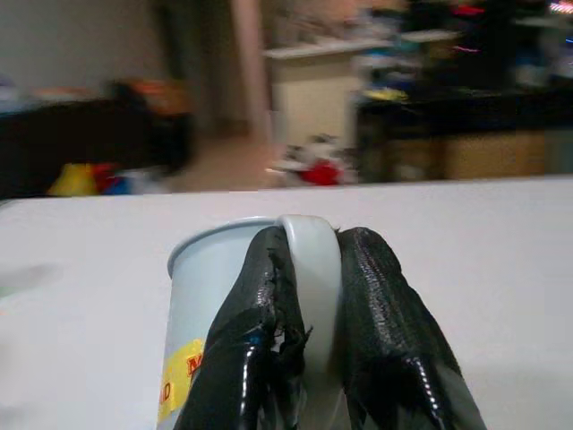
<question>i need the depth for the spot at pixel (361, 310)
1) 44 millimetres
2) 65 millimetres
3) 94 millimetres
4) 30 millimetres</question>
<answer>2</answer>
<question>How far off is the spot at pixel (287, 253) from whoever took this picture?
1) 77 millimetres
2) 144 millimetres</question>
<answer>1</answer>
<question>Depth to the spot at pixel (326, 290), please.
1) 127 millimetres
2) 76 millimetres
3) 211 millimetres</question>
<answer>2</answer>
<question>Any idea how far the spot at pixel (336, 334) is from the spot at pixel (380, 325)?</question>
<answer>17 millimetres</answer>
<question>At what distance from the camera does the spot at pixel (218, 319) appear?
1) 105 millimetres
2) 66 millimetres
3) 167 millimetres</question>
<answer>2</answer>
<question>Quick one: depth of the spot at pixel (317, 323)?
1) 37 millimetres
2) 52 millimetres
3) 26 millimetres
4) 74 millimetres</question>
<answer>4</answer>
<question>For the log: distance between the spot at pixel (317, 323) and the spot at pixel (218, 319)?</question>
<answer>21 millimetres</answer>
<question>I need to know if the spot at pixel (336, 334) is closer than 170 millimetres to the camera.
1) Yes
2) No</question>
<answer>1</answer>
